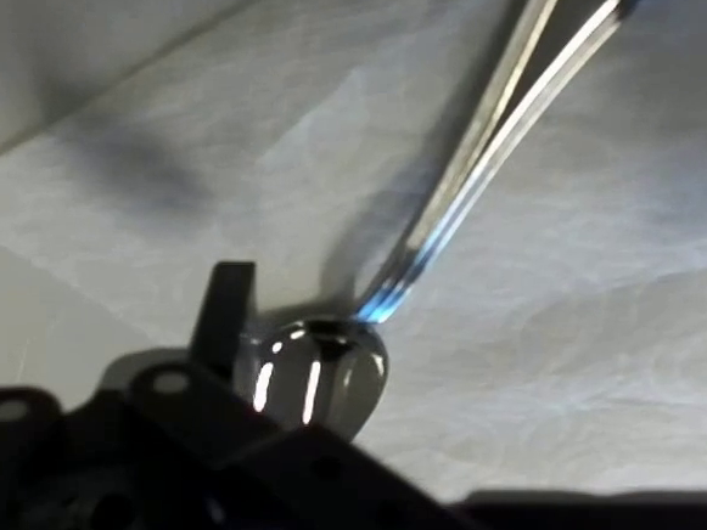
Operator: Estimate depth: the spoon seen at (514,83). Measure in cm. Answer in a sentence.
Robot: From the viewpoint of this photo, the spoon seen at (514,83) is 13.4 cm away.
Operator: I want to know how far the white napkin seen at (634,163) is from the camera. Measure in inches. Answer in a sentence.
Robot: Seen from the camera, the white napkin seen at (634,163) lies at a depth of 6.0 in.
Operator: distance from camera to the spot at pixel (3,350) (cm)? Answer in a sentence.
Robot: The range from the camera to the spot at pixel (3,350) is 20.6 cm.
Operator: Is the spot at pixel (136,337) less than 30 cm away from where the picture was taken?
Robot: yes
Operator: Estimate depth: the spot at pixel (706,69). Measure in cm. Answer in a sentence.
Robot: The range from the camera to the spot at pixel (706,69) is 13.4 cm.
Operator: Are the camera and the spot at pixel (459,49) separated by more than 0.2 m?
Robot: no
